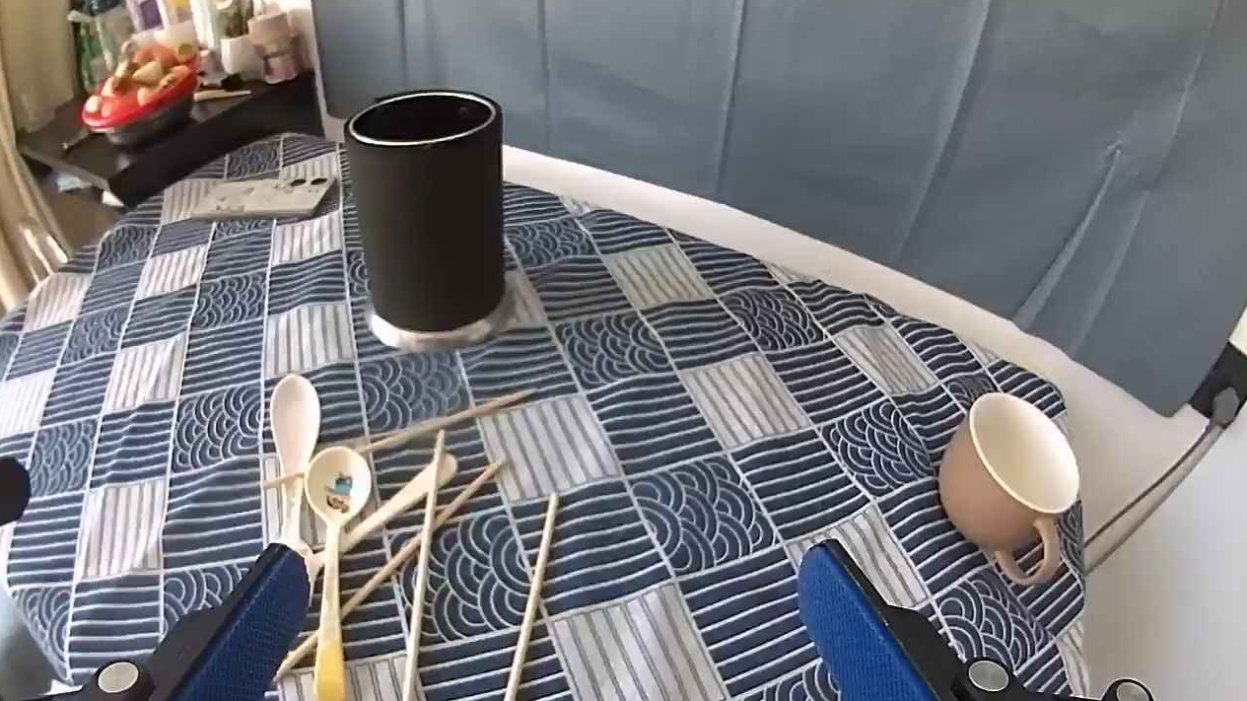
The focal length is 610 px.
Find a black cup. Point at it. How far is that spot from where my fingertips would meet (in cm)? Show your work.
Where the fingertips would meet: pixel (549, 545), depth: about 12.9 cm
Black cup: pixel (424, 152), depth: about 34.1 cm
Forward = object depth - fingertip depth = 34.1 - 12.9 = 21.2 cm
Right of the fingertips: about -7.3 cm
Down from the fingertips: about -17.1 cm
Distance = sqrt(forward^2 + right^2 + down^2) = sqrt(21.2^2 + (-7.3)^2 + (-17.1)^2) = 28.2 cm
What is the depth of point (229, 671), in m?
0.08
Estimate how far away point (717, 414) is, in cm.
40.5
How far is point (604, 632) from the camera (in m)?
0.30
